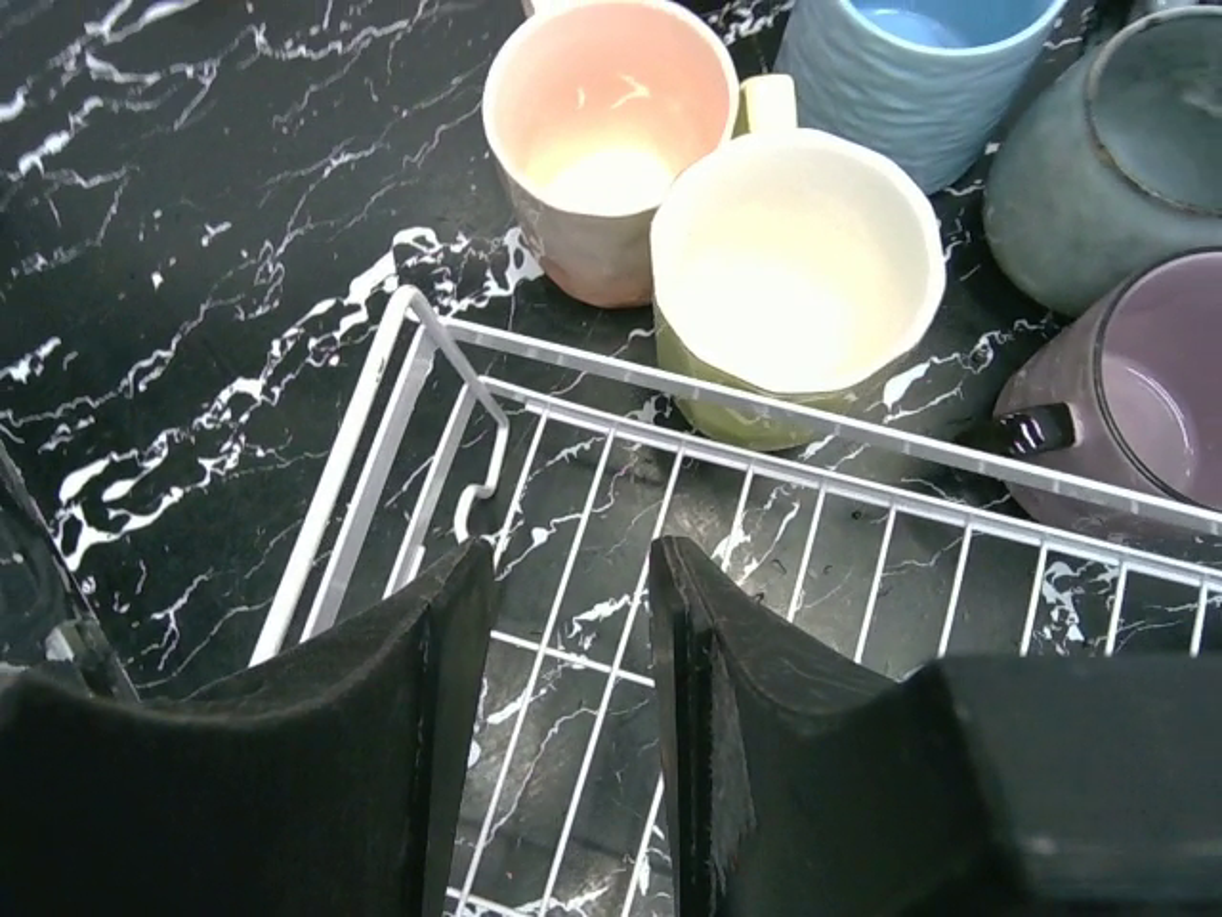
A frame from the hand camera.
[request] Please work out how wide the yellow-green mug at (793, 277) is. Answer in centimetres. Leave out the unit.
[reply] 8.4
[request] So how far away from us is the yellow-green mug at (793, 277) in this picture in centimetres? Leave out the unit.
[reply] 21.5
